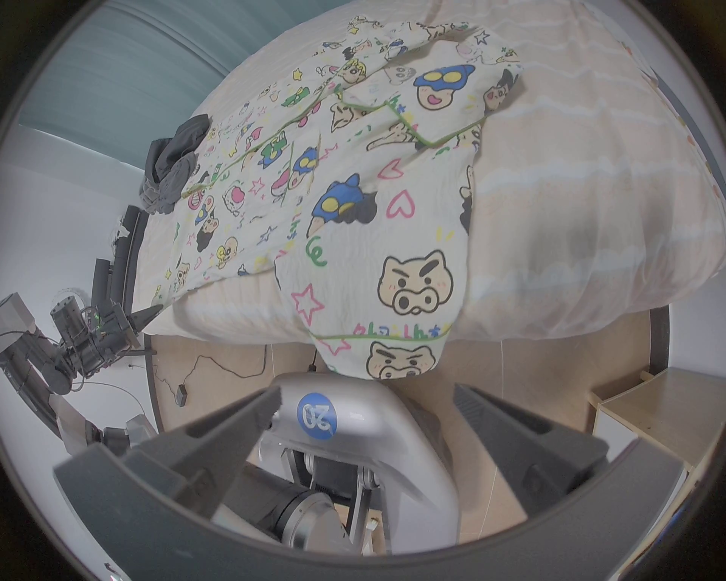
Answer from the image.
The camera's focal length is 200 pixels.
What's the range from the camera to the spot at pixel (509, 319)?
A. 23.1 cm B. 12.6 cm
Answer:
B.
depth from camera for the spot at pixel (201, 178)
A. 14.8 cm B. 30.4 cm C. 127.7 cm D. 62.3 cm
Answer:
B.
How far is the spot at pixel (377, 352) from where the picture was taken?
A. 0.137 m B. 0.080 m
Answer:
A.
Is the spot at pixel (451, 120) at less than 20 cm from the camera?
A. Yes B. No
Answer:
A.
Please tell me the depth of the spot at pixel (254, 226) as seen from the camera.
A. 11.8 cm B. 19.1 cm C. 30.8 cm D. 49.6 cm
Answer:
B.
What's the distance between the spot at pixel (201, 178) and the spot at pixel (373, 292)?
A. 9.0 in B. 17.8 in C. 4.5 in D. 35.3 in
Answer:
B.
